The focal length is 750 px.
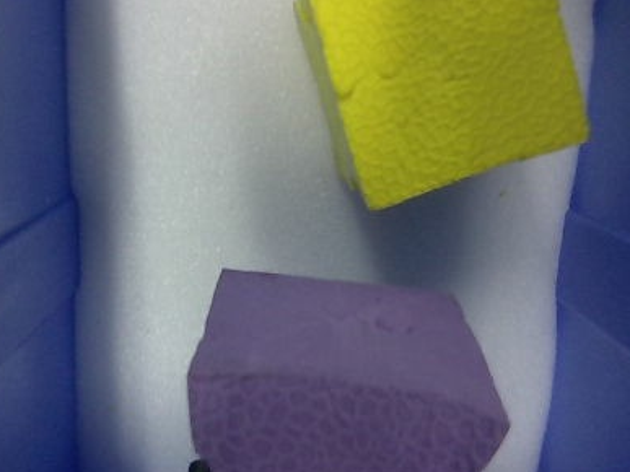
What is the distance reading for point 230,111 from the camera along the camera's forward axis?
0.817 feet

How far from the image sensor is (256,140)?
251mm

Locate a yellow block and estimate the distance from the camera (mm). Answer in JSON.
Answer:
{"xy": [445, 52], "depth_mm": 189}

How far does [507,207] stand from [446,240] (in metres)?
0.023

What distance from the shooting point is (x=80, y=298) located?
0.850 ft

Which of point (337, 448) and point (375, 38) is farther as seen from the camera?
point (375, 38)

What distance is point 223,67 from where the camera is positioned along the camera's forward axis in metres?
0.246

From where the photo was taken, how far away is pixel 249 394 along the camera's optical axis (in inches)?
5.25

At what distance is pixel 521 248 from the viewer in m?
0.265

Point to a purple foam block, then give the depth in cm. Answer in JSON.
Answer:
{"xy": [341, 451], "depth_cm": 13.6}

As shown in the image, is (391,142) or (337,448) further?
(391,142)

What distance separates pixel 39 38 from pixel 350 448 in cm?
15.4

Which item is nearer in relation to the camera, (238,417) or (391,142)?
(238,417)

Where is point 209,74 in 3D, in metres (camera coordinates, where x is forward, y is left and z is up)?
(0.246, 0.035, 0.053)

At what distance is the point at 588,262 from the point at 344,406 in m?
0.142

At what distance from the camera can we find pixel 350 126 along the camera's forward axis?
0.629 ft

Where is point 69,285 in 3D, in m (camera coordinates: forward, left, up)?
(0.248, 0.082, -0.017)

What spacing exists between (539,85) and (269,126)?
3.63 inches

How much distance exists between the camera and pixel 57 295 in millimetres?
238
